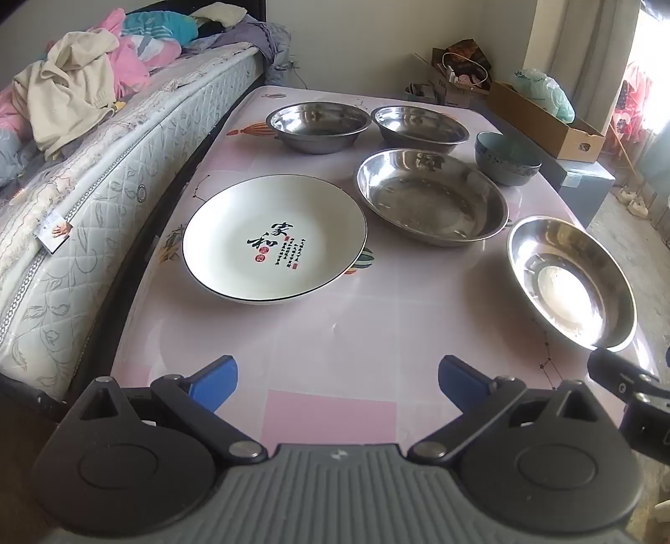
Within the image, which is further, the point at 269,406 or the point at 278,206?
the point at 278,206

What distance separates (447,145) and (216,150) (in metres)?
0.371

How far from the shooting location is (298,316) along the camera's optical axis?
27.5cm

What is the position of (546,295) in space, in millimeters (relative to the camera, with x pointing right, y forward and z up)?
(237, 297, -10)

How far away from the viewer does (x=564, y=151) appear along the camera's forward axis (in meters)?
0.712

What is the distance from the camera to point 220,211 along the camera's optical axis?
328 mm

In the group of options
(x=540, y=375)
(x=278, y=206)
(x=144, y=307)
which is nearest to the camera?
(x=540, y=375)

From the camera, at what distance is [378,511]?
4.4 centimetres

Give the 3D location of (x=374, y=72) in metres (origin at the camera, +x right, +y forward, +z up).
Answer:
(0.240, 1.632, 1.356)

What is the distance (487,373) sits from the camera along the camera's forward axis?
243 mm

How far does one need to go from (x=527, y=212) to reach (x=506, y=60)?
1454 mm

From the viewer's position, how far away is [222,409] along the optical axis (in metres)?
0.218

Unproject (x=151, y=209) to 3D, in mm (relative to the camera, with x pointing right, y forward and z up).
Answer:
(-473, 677, 196)

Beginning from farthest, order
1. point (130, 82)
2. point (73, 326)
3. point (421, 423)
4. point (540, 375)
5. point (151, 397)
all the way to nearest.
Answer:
point (130, 82)
point (73, 326)
point (540, 375)
point (421, 423)
point (151, 397)

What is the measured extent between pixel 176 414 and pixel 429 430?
19.9cm

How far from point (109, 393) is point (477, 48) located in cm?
206.5

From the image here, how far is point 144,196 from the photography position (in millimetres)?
636

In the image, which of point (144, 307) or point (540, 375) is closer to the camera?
point (540, 375)

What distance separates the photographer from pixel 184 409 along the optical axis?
73 millimetres

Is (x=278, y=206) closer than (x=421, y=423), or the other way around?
(x=421, y=423)

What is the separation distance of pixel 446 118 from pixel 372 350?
45.4 centimetres

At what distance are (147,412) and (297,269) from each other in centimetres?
22.7

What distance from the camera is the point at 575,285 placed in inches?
12.03
